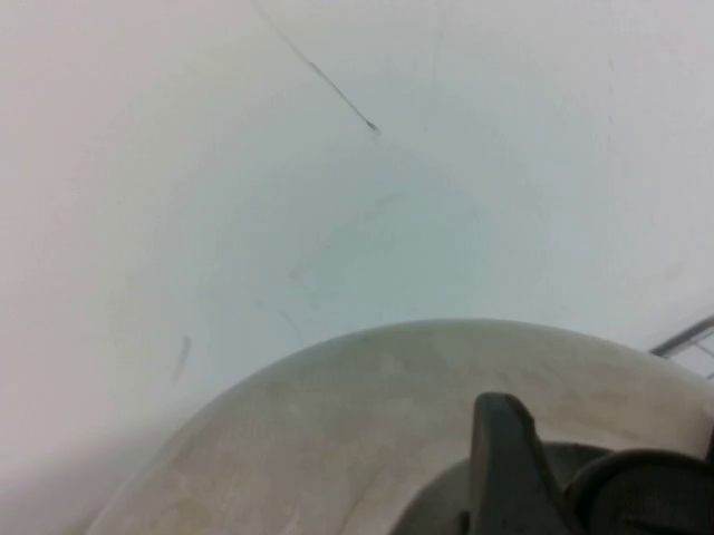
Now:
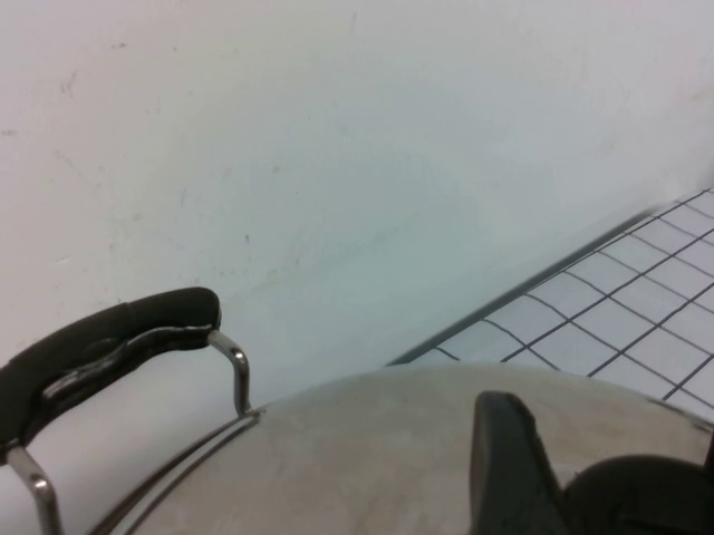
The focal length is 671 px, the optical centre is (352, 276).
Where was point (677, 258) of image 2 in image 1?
out of view
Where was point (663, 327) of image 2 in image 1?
out of view
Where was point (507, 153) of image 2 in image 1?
[592, 289]
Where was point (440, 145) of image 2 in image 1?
[536, 288]
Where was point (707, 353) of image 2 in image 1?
out of view
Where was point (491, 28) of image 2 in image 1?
[581, 201]
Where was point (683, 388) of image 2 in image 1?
out of view
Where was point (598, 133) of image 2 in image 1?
[676, 266]
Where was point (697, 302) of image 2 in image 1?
out of view
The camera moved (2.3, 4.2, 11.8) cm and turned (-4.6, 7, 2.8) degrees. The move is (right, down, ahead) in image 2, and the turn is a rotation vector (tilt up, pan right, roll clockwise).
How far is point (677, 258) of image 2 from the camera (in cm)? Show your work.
Match in image 1: out of view, so can't triangulate
Depth by eye ≈ 70.0 cm
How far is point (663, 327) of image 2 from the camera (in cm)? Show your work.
Match in image 1: out of view, so can't triangulate
Depth by eye ≈ 61.6 cm
